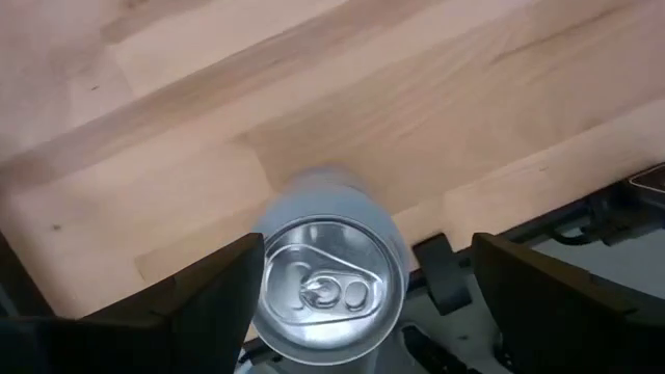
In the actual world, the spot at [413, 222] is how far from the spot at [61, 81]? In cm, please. Close to 24.9 cm.
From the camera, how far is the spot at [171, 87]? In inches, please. Its depth is about 8.5 in.
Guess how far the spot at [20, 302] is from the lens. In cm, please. It's roughly 22.6 cm from the lens.
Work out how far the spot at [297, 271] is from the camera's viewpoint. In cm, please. 11.9 cm.
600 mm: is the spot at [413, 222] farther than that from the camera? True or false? False.
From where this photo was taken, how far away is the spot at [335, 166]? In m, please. 0.228 m or so.
